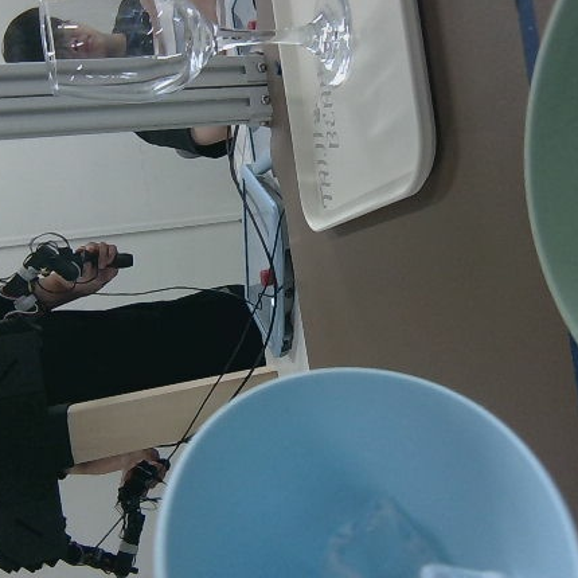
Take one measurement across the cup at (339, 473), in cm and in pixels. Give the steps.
Physical size ≈ 9.0 cm
Endpoints: (172, 473), (547, 473)
Size in the image = 547 − 172 = 375 px
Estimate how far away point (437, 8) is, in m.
0.323
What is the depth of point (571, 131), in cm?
18.1
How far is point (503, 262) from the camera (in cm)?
29.8
